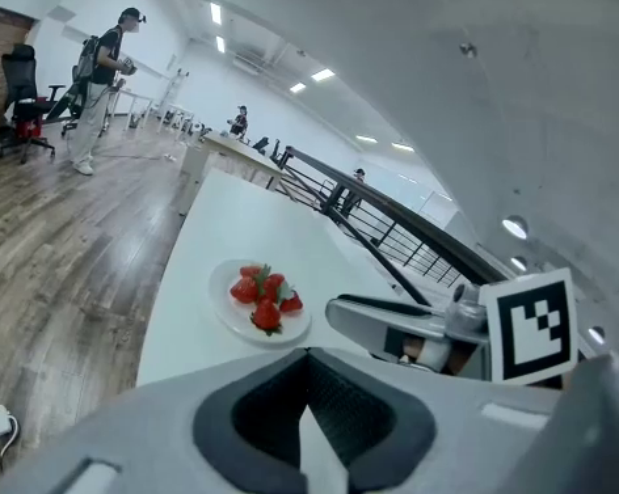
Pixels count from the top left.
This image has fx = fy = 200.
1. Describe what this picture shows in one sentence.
A gripper's wide-angle camera looks over a white table holding a plate of strawberries, in a large room with a wood-look floor, black railings and a few people in the background.
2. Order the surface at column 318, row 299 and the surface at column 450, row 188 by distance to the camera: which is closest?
The surface at column 318, row 299.
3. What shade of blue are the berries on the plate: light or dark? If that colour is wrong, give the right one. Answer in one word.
Red
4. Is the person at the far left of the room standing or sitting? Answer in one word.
Standing
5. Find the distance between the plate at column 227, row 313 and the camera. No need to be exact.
214mm.
